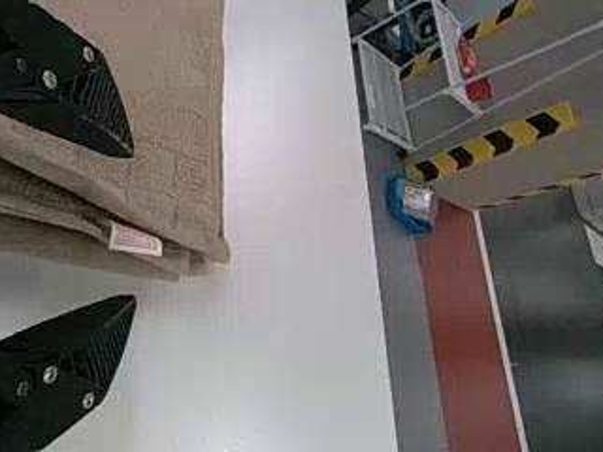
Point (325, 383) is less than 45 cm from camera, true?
yes
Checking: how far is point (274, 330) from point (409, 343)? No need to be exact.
roughly 182 cm
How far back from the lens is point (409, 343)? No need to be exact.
roughly 196 cm
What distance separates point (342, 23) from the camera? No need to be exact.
roughly 49 cm
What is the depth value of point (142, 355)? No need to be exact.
roughly 23 cm
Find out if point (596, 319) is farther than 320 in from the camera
no
